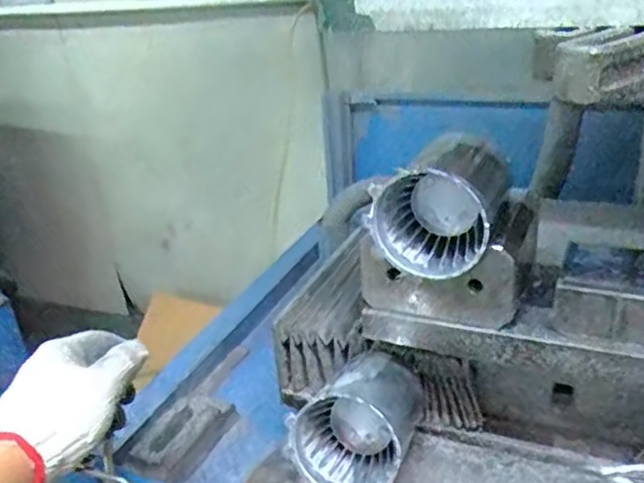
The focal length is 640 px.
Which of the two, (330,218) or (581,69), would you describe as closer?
(581,69)

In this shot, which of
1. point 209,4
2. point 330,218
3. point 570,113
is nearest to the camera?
point 570,113

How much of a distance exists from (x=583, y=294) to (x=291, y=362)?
30.2cm

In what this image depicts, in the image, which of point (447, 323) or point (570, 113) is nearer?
point (447, 323)

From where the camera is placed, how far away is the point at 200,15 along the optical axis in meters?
1.748

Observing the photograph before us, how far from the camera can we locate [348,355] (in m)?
0.638

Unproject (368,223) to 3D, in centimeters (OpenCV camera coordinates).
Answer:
(3.7, -1.4, 50.8)

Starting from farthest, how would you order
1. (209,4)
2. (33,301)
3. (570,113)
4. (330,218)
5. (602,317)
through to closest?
(33,301) > (209,4) > (330,218) > (570,113) > (602,317)

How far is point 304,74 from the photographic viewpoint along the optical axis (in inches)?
57.59

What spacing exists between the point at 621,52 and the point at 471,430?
0.414 m

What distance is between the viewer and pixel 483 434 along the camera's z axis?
0.612 meters

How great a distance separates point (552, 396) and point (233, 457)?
0.420m

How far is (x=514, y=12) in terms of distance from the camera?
370mm

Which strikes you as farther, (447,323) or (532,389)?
(532,389)

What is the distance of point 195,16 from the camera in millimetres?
1742

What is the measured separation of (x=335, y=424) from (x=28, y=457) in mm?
250

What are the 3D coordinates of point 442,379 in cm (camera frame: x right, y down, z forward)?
(11.4, 13.0, 60.0)

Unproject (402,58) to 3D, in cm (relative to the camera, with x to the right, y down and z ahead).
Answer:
(19.4, -44.0, 152.9)

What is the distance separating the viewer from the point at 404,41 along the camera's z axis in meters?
1.504

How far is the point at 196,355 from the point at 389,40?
3.046 feet

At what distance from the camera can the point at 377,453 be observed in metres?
0.562

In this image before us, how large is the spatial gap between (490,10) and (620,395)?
362 millimetres

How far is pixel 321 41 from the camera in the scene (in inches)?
55.53
